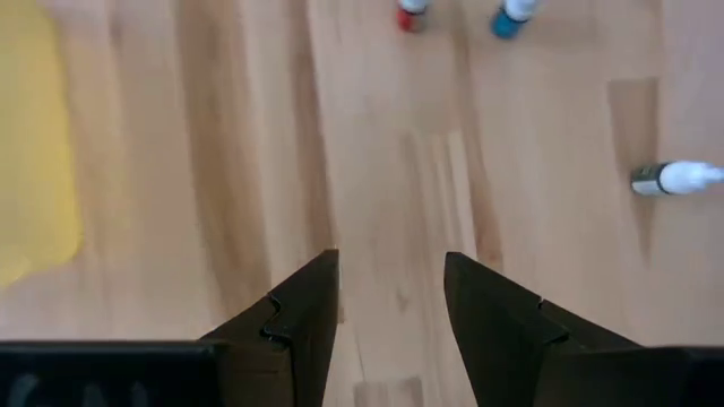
line length the point at 61,200 to the point at 621,162 (centimetres) = 35.1
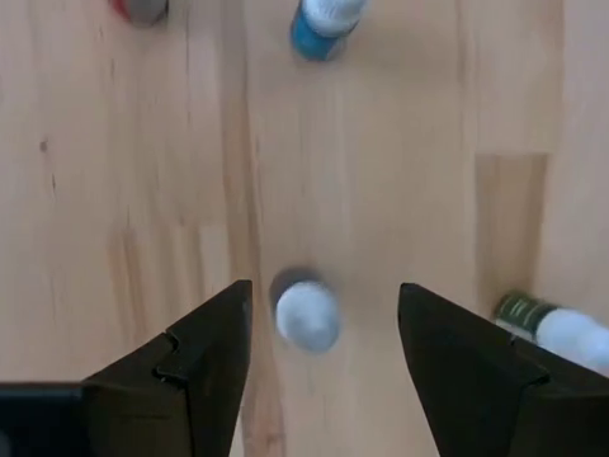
line length the point at 94,258 to the point at 509,334 (centimetres) = 12.0
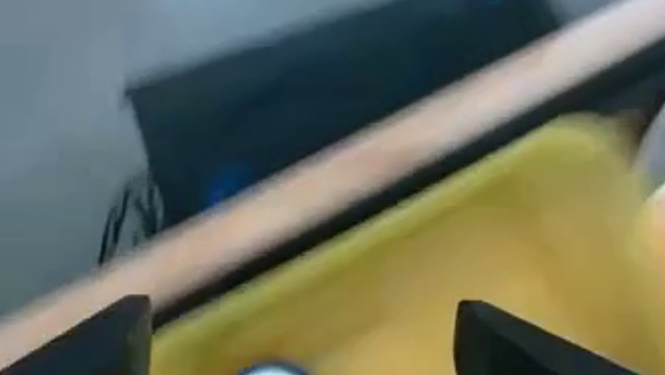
line length the point at 192,49 to the point at 95,305 (centimetres) = 98.4
